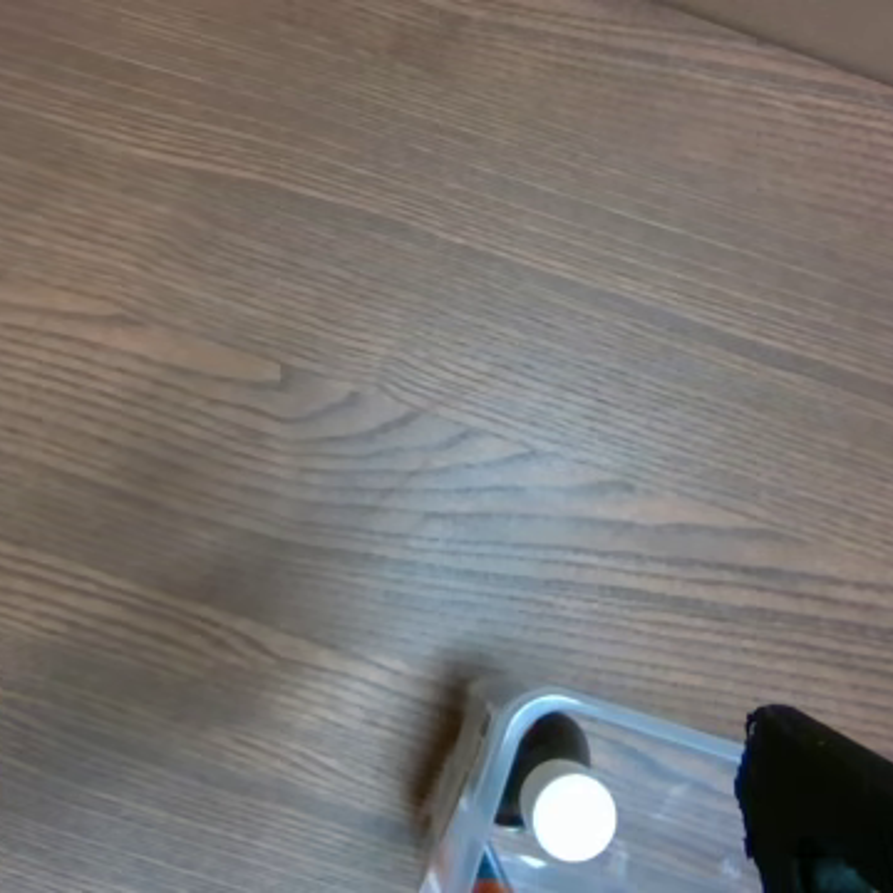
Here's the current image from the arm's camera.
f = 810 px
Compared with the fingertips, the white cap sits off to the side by 71 mm right.
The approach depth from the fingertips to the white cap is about 126 mm.
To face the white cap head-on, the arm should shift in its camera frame down.
